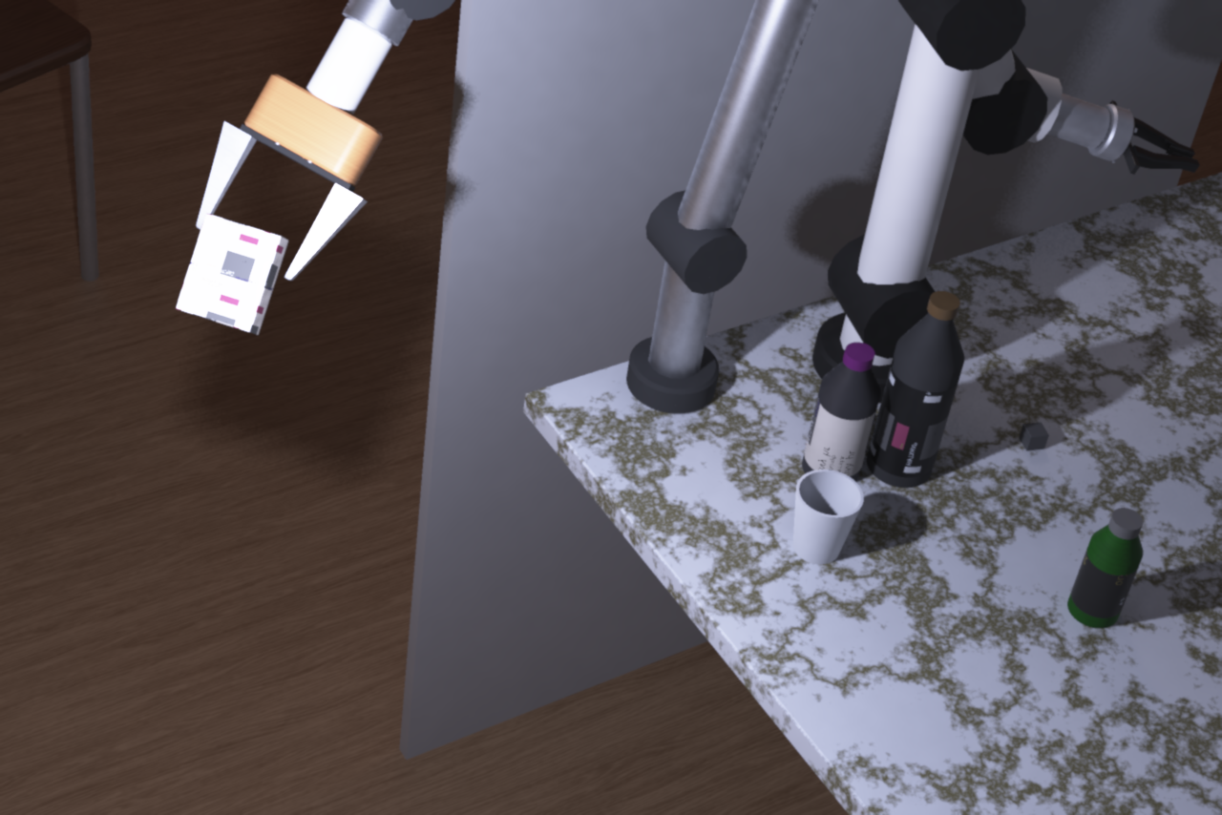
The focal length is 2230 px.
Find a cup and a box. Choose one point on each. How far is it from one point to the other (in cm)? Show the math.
Cup: pixel (824, 514), depth ~ 216.4 cm
Box: pixel (232, 274), depth ~ 196.7 cm
Gap in the image plane ~ 58.5 cm
Depth gap = 216.4 - 196.7 = 19.7 cm
Straight-line distance = sqrt(gap in the image plane**2 + depth gap**2) = sqrt(58.5**2 + 19.7**2) = 61.7 cm
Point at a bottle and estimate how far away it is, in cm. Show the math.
Location: (917, 397)
Edges: (887, 379), (953, 397)
Apparent span = sqrt((953 - 887)**2 + (397 - 379)**2) = 68 px
Actual span ~ 6.8 cm
Depth = focal length * actual span / apparent span = 2230 * 6.8 / 68 = 223.0 cm
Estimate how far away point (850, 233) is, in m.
2.76
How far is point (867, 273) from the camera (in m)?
2.34
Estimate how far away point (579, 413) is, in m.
2.35
